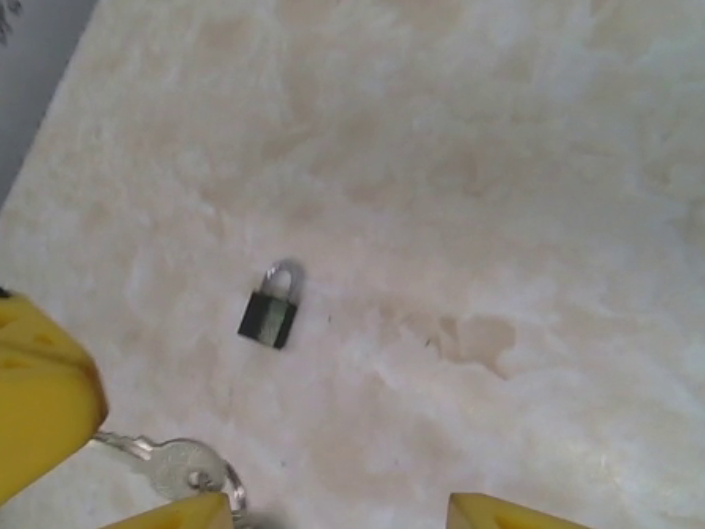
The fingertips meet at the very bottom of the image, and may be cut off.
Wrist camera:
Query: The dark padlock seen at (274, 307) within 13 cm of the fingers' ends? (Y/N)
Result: N
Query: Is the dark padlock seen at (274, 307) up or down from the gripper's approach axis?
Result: down
